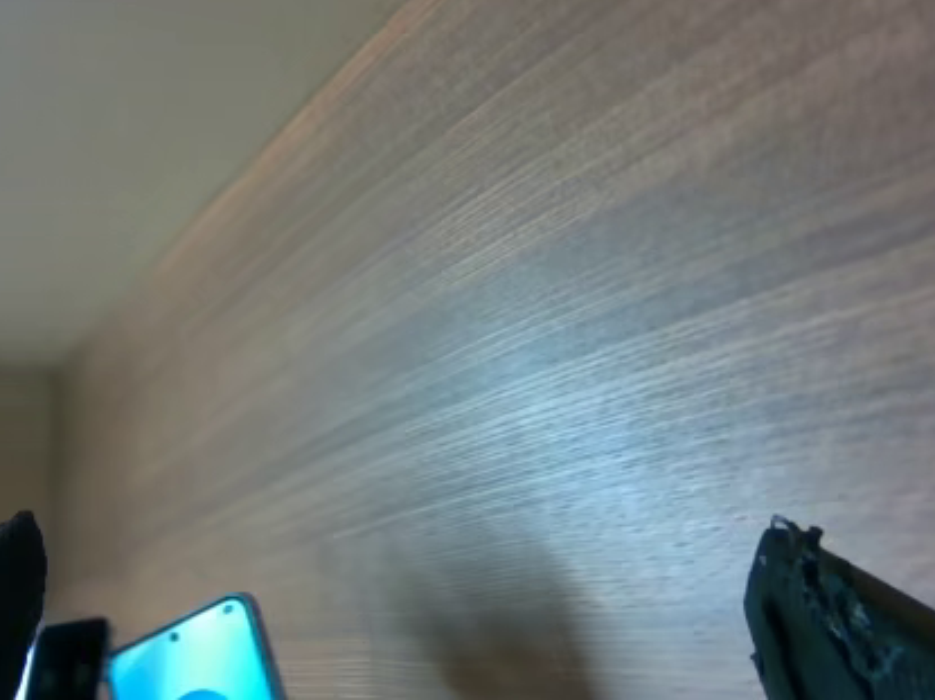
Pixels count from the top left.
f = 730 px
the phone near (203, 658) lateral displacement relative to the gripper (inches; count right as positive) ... -2.8
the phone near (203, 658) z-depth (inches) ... 10.4
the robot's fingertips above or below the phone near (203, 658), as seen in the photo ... above
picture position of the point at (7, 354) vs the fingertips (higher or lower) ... higher
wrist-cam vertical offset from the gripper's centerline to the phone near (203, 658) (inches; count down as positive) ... 6.3
